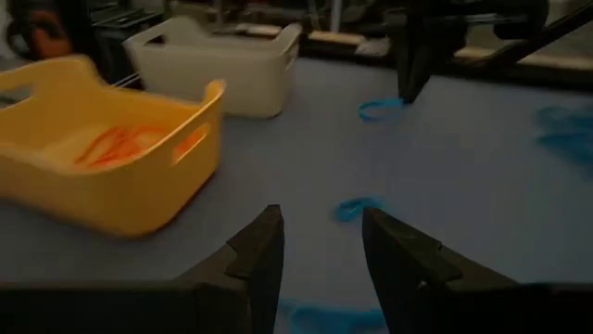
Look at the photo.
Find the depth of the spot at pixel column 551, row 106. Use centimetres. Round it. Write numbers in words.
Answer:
Forty-three centimetres
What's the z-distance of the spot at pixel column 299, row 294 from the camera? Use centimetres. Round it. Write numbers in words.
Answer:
Twenty centimetres
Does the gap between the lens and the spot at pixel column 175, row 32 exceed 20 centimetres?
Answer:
Yes
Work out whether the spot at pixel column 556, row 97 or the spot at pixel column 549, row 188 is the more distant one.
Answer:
The spot at pixel column 556, row 97
